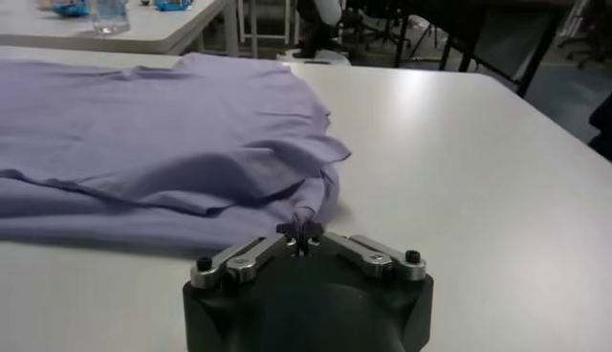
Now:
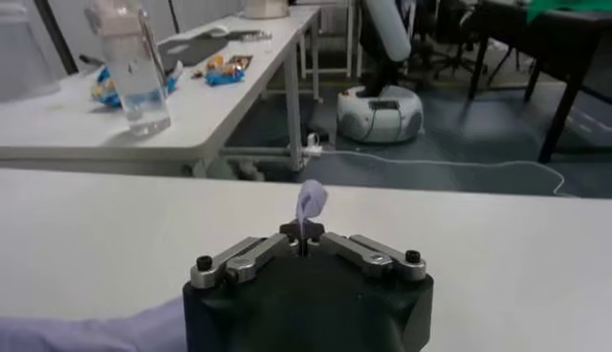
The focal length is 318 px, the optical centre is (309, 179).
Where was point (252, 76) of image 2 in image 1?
[198, 7]
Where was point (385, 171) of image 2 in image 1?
hidden
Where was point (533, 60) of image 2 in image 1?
[447, 38]
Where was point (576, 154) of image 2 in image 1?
hidden
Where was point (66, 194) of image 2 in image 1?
[54, 58]
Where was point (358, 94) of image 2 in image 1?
[294, 55]
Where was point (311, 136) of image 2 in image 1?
hidden
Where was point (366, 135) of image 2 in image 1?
hidden
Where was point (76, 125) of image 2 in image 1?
[35, 24]
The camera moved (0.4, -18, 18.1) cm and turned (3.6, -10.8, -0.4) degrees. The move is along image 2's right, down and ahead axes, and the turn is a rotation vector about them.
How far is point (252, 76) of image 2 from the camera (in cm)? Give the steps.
In image 1: (198, 7)
Lens distortion: small
Without the rotation = (198, 7) rotated by (-3.6, 10.8, 0.4) degrees = (265, 38)
Shift in y = 38 − 76 = -38 px
Pixels from centre = 38 − 179 = -141 px
Depth = (focal length × move down − pixels from centre × move ahead) / shift = (318 × (-18) − (-141) × 18.1) / (-38) = (-5724 − (-2552.1)) / (-38) = -3171.9 / (-38) = 83.5 cm
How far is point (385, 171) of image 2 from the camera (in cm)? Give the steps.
In image 1: hidden, so can't triangulate
Depth by eye ≈ 184.5 cm
